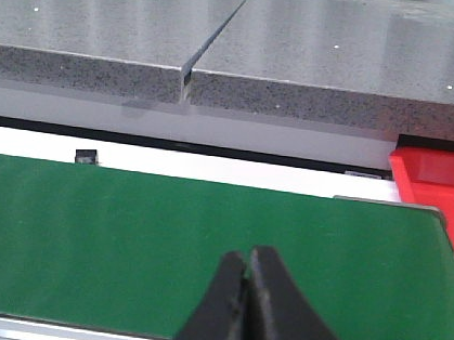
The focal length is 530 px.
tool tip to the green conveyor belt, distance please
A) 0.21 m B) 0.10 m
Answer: A
